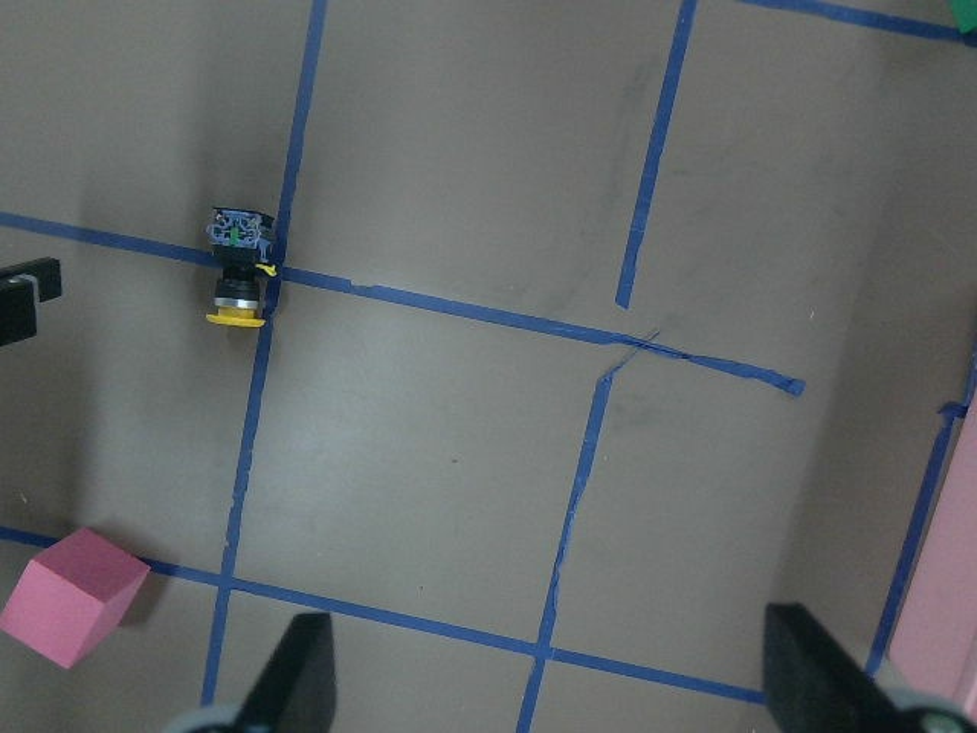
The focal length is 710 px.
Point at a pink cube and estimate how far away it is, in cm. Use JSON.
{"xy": [69, 597], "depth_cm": 48.3}
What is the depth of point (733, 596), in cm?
51.3
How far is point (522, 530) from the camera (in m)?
0.516
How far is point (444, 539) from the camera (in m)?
0.520
